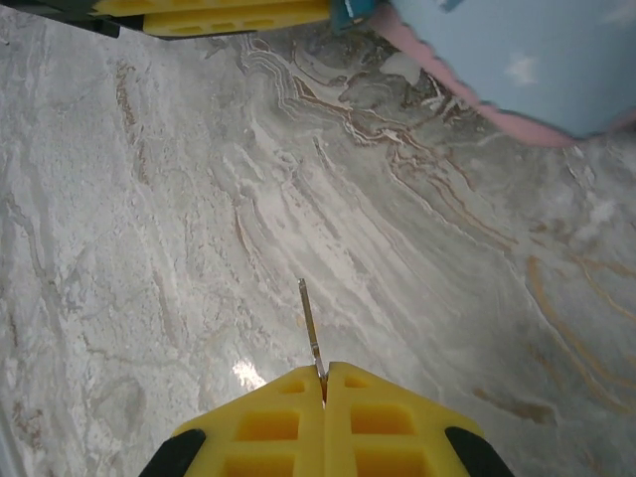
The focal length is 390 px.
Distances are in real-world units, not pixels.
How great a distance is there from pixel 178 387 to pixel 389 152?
0.148 m

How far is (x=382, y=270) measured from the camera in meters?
0.158

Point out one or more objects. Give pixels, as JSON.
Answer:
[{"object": "thin metal key", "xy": [310, 324]}, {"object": "tiny padlock", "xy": [350, 12]}]

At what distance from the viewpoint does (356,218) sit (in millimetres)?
170

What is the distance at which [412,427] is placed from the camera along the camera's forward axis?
66 millimetres

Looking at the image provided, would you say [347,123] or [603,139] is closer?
[603,139]

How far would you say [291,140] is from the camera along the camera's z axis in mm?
198

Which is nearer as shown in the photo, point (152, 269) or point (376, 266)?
point (376, 266)

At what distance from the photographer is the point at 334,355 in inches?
6.15

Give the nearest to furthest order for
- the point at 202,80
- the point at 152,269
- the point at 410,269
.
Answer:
the point at 410,269, the point at 152,269, the point at 202,80

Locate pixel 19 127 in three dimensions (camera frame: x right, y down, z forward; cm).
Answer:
(-26.1, -9.7, 33.4)

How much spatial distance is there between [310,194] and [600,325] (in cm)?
12.2

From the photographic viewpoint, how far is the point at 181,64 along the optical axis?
25.7 centimetres

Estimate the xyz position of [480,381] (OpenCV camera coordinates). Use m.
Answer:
(0.055, 0.049, 0.132)

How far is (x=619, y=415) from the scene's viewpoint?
4.47 inches

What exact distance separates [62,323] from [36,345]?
2.5 cm

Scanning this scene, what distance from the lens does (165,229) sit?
21.9 centimetres

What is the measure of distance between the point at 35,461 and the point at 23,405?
35 mm
